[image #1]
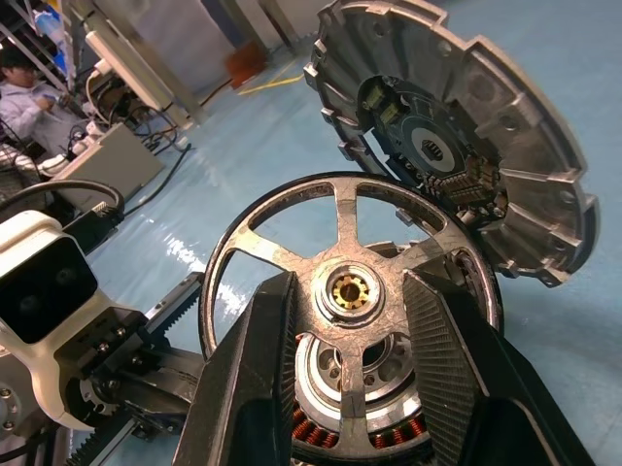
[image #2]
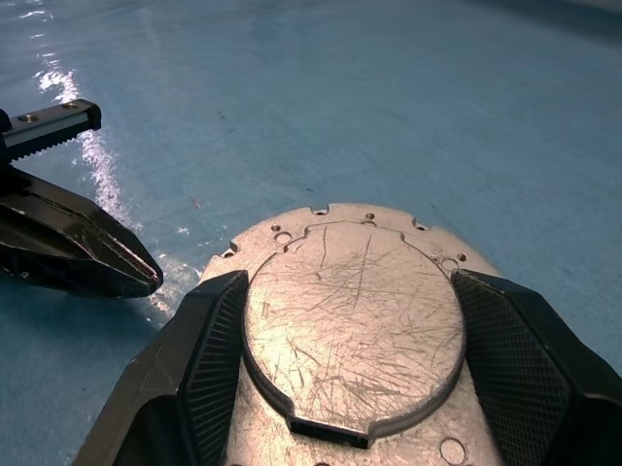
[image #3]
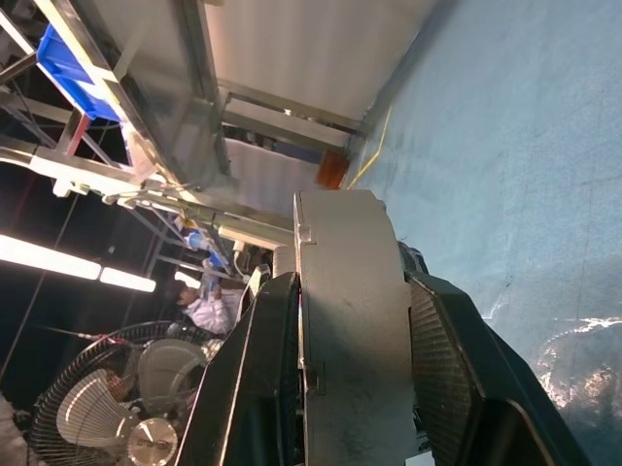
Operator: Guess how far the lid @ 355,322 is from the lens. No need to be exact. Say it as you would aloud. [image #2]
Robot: nine centimetres
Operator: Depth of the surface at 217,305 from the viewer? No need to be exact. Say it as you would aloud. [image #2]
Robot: eight centimetres
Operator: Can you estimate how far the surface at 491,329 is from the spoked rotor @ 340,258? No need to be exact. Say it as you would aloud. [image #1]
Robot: four centimetres
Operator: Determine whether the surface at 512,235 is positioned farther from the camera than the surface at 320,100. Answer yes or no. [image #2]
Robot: no
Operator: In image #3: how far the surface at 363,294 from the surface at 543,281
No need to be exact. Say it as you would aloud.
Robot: fifteen centimetres
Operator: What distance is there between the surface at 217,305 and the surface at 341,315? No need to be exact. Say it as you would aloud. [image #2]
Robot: three centimetres
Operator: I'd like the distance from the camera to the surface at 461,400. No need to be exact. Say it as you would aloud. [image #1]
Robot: seven centimetres
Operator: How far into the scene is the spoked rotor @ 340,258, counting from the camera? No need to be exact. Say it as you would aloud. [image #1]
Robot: ten centimetres
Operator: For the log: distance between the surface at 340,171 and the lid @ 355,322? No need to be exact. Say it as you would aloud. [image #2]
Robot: thirteen centimetres
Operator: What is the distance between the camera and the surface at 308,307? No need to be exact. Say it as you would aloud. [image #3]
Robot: nine centimetres
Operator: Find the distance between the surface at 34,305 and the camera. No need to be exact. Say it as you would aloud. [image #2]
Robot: fifteen centimetres
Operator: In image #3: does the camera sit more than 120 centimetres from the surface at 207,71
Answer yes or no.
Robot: no
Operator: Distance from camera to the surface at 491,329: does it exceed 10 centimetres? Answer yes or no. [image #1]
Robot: no
